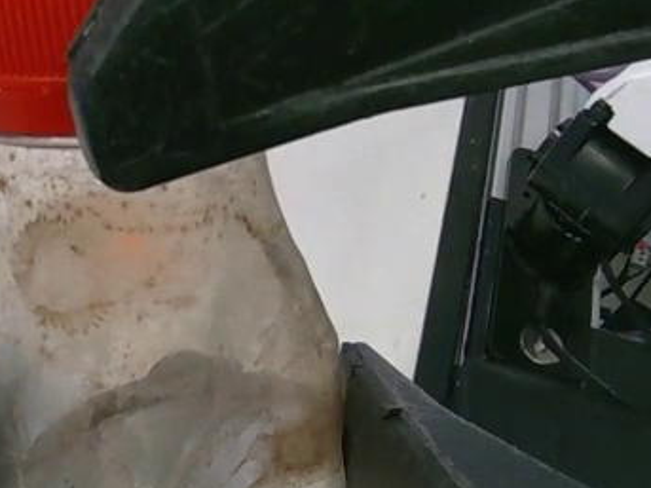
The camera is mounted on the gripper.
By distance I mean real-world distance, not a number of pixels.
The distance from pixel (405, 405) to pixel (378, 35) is 5.3 centimeters.
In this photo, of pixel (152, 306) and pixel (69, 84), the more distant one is pixel (152, 306).
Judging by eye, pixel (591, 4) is 8.8 centimeters from the camera.
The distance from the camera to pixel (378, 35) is 7.8 centimeters.
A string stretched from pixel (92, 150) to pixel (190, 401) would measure 4.4 centimeters.
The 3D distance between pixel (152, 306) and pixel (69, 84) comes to 3.6 centimeters.
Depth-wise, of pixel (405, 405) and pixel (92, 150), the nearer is pixel (92, 150).
